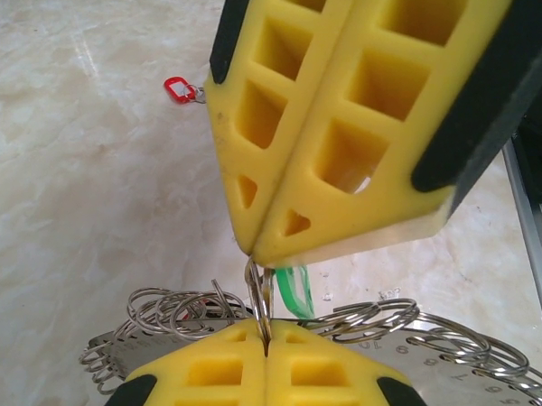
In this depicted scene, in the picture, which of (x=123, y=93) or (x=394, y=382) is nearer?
(x=394, y=382)

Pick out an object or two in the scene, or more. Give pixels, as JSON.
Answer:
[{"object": "green key", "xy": [294, 289]}]

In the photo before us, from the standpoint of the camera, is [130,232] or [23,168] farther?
[23,168]

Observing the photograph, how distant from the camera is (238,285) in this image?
0.789 feet

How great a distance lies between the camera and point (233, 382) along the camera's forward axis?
7.3 centimetres

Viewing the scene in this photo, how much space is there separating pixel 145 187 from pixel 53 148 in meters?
0.101

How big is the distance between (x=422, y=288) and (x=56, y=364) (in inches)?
9.37

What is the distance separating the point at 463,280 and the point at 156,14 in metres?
0.485

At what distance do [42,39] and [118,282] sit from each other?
0.364m

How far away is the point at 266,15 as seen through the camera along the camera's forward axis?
0.064 metres

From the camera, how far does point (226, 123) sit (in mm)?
71

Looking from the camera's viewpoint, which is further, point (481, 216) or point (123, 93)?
point (123, 93)

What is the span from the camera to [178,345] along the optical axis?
0.109m

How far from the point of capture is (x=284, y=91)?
0.063 m

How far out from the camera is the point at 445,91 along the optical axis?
0.158 feet

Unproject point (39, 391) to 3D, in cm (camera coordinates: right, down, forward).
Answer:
(-13.0, 10.6, 19.3)

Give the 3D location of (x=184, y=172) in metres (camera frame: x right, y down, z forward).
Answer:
(-0.074, -0.026, 0.302)

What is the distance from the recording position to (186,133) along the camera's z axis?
0.334 meters
